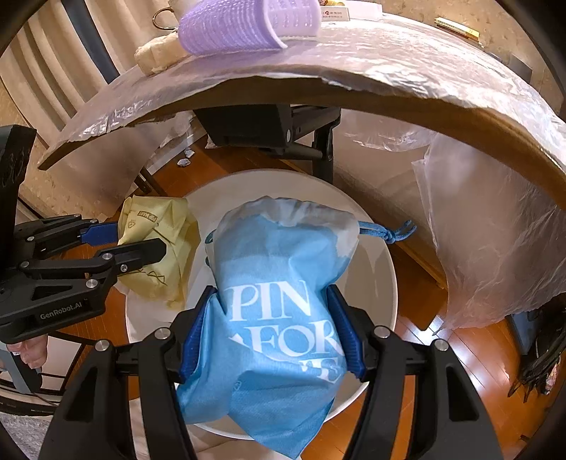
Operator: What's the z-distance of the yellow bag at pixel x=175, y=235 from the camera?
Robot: It's 5.9 inches away.
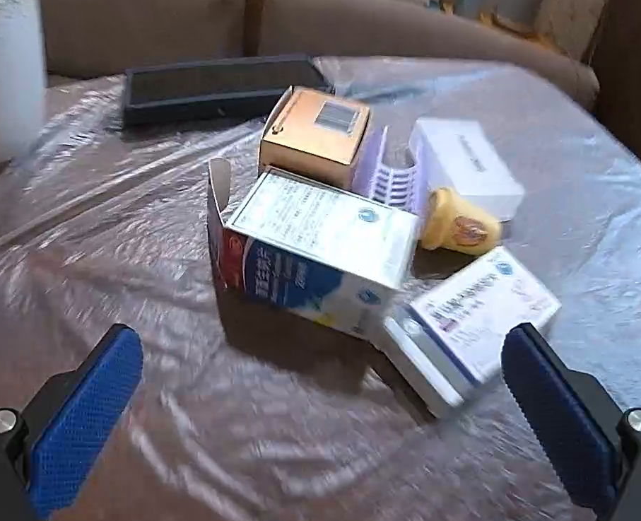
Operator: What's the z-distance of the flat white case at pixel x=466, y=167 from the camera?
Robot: It's 10.2 inches away.
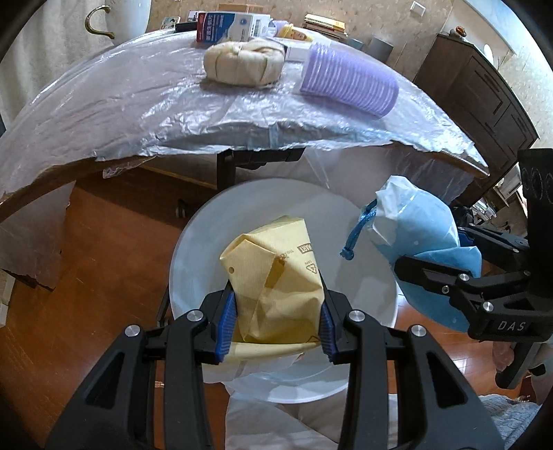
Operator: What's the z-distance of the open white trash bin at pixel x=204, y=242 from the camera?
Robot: It's 10.2 inches away.
